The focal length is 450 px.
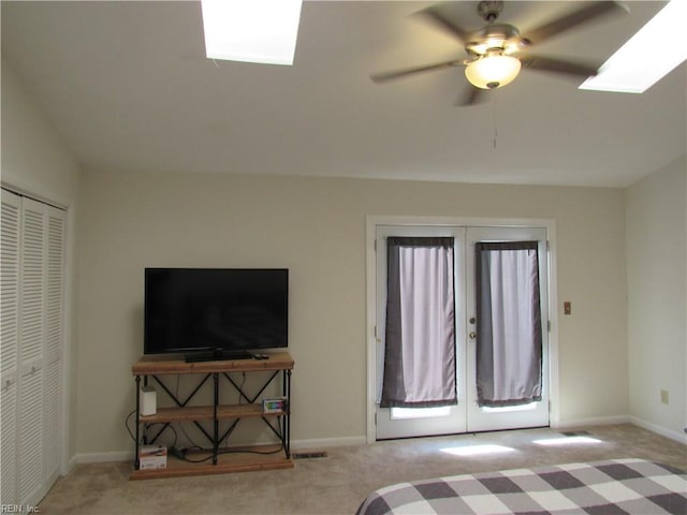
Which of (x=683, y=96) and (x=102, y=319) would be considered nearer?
(x=683, y=96)

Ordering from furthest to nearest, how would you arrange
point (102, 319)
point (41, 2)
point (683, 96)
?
point (102, 319)
point (683, 96)
point (41, 2)

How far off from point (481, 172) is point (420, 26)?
6.45ft

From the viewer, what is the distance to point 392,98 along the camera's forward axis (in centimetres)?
285

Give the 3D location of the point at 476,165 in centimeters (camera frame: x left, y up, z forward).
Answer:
(-113, 79, 382)

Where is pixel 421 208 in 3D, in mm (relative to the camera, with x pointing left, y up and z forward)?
(-712, 447, 4086)

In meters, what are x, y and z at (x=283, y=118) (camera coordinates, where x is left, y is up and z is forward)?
(0.40, 0.94, 3.02)

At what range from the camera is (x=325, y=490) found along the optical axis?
3.05 m

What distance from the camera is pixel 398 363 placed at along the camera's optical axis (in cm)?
399

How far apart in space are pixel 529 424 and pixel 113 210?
4170 millimetres

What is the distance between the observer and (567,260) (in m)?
4.38

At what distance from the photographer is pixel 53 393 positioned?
3.12m

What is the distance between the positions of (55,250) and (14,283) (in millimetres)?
615

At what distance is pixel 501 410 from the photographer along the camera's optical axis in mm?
4195

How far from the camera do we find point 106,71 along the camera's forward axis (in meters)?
2.49

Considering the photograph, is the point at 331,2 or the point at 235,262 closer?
the point at 331,2

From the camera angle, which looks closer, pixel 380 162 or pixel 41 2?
pixel 41 2

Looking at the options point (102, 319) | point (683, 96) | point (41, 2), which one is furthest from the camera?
point (102, 319)

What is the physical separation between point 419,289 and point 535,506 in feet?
8.18

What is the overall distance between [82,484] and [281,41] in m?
3.22

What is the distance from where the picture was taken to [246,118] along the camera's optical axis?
2994 mm

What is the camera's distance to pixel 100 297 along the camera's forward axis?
354 cm

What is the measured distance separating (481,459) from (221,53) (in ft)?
11.3
